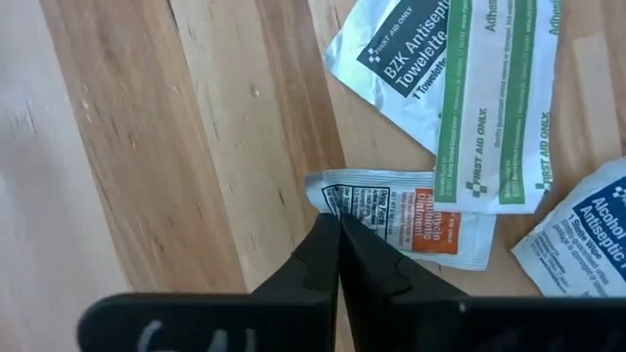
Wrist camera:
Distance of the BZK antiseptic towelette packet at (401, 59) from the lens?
That's 3.7 inches.
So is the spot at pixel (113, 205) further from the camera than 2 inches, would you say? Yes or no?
yes
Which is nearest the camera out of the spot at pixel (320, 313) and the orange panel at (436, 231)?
The spot at pixel (320, 313), it seems.
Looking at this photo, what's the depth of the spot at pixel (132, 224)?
It's about 4.5 inches away.
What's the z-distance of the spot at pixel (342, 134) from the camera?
The camera is 4.0 inches from the spot at pixel (342, 134).
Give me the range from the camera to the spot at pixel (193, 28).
It's 3.9 inches away.
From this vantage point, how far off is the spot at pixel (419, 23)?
I'd say 3.6 inches.
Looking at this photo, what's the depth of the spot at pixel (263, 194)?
Approximately 4.3 inches.
